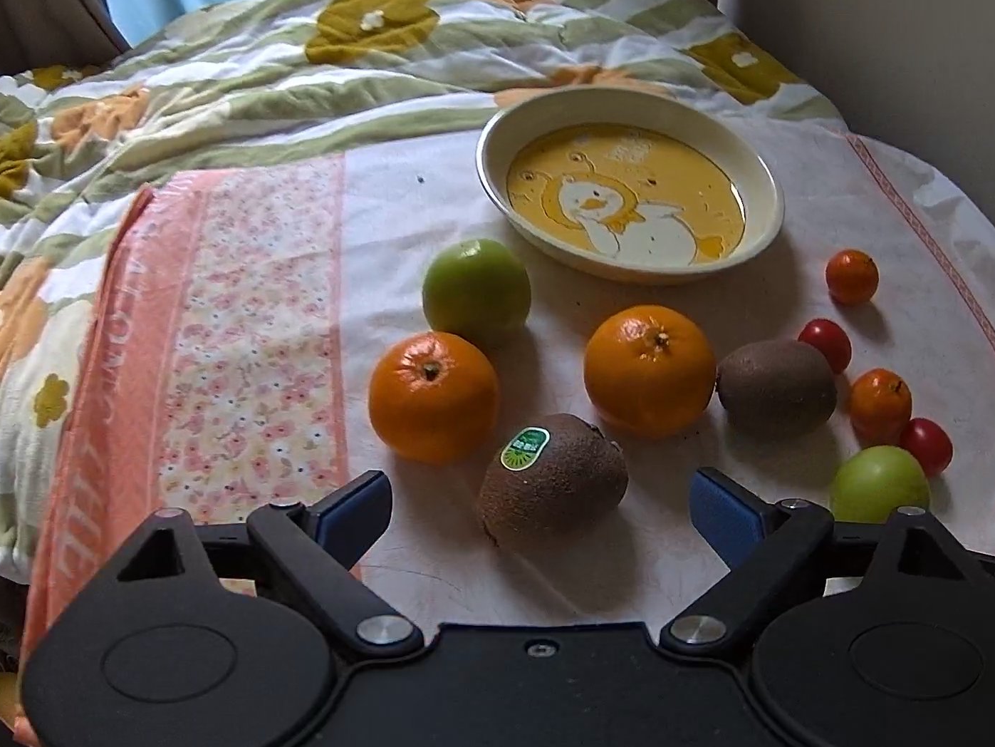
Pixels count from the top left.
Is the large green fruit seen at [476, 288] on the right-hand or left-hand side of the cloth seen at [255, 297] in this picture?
right

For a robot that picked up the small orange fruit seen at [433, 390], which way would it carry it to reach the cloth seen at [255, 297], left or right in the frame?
left

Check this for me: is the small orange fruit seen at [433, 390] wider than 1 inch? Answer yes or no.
yes

